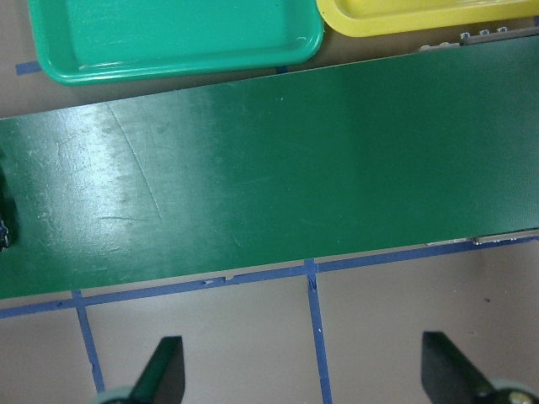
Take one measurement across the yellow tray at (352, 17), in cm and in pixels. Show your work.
Physical size ≈ 15.3 cm
Edges: (324, 18), (505, 18)
Apparent size = 505 - 324 = 181 px
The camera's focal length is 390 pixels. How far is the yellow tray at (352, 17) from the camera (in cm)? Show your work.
Distance from the camera = focal length × physical size / apparent size = 390 × 15.3 / 181 = 33.0 cm
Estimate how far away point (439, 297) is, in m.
0.402
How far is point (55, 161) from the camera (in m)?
0.318
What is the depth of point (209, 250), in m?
0.326
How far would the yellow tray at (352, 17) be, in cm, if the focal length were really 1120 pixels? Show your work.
Distance from the camera = focal length × physical size / apparent size = 1120 × 15.3 / 181 = 94.7 cm
